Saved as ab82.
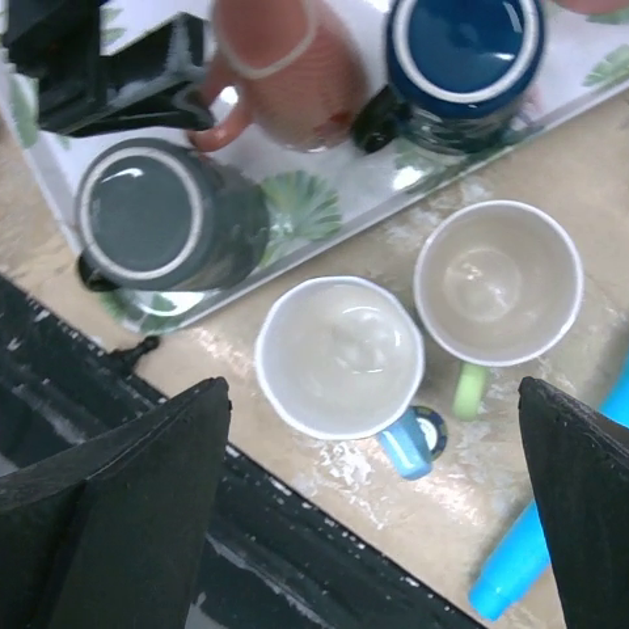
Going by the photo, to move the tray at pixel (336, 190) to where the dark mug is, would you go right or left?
Left
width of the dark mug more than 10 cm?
No
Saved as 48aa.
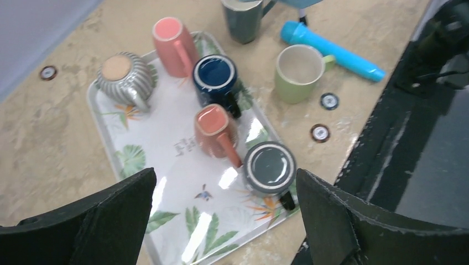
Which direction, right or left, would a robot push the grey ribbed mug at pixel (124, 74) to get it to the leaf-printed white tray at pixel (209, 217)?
Right
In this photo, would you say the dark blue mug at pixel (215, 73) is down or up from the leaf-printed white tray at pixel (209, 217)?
Up
